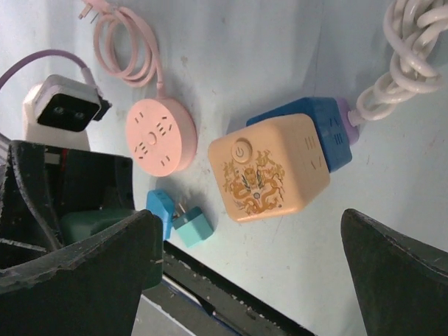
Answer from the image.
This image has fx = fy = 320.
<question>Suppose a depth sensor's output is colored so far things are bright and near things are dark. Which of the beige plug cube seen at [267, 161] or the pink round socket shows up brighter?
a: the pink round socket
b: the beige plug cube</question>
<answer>a</answer>
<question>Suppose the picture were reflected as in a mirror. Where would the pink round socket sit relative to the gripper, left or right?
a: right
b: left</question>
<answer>a</answer>
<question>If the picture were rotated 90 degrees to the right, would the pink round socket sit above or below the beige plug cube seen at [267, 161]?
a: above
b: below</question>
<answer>a</answer>
